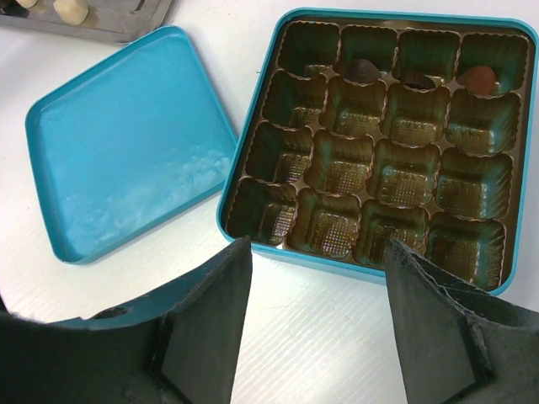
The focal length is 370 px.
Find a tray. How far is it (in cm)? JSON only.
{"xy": [378, 160], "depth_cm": 26.6}
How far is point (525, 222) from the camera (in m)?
0.255
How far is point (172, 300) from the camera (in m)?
0.083
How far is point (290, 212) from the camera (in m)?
0.276
